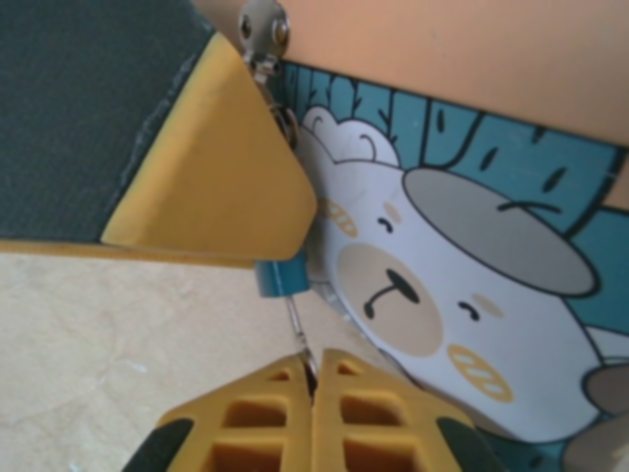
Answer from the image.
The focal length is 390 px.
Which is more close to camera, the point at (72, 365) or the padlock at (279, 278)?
The padlock at (279, 278).
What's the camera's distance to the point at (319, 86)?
7.6cm.
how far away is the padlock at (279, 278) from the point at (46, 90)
5.5cm.
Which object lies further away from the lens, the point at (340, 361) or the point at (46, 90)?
The point at (340, 361).
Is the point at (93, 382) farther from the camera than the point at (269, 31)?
Yes.
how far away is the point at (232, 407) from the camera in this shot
7.0cm.
